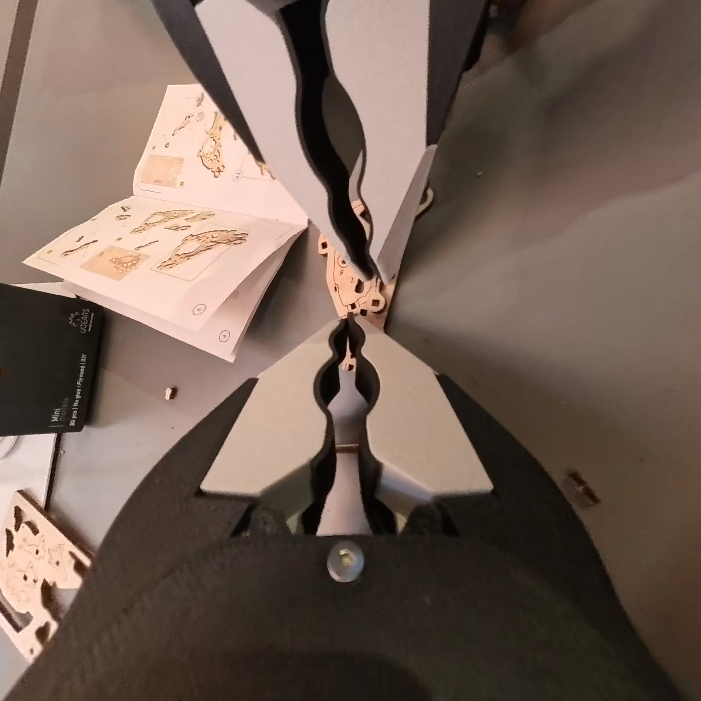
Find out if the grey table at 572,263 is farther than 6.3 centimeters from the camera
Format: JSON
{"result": true}

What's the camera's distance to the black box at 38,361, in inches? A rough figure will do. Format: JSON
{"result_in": 8}

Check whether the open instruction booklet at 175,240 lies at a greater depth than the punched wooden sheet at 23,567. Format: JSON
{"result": false}

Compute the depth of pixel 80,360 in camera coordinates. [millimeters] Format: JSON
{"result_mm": 212}

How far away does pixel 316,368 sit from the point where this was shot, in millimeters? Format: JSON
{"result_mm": 99}

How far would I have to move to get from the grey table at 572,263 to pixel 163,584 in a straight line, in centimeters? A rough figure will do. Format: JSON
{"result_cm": 16}

